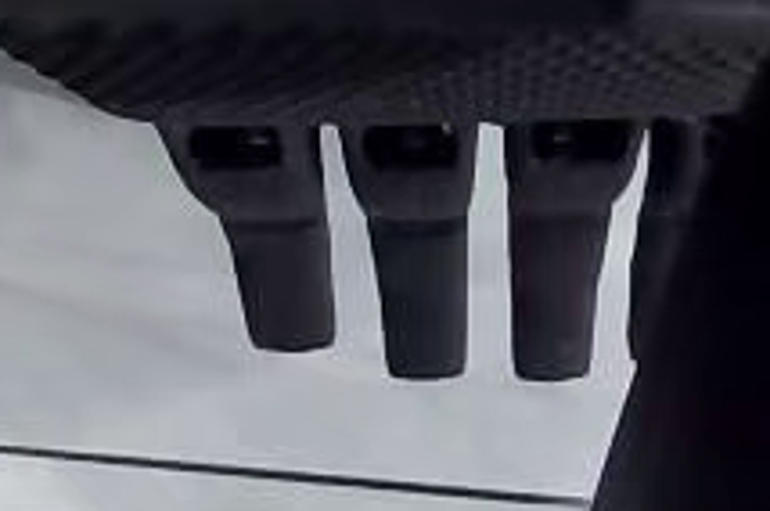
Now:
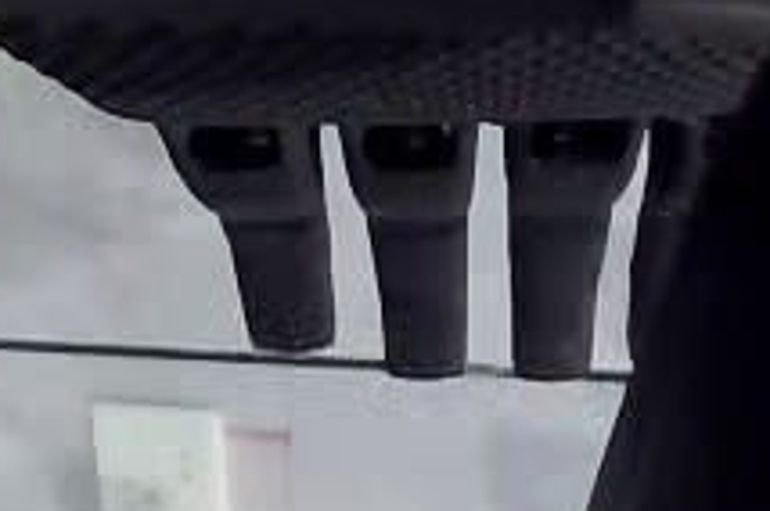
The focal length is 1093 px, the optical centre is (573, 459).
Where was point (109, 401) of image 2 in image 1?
out of view
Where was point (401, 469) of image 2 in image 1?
out of view
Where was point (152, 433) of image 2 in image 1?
out of view
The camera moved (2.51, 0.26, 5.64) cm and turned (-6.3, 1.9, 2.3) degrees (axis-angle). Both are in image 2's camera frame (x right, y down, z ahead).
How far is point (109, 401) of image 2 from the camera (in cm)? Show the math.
Same point in image 1: out of view, so can't triangulate
Estimated depth ≈ 66.4 cm
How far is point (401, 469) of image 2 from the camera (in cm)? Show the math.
Same point in image 1: out of view, so can't triangulate
Estimated depth ≈ 60.1 cm
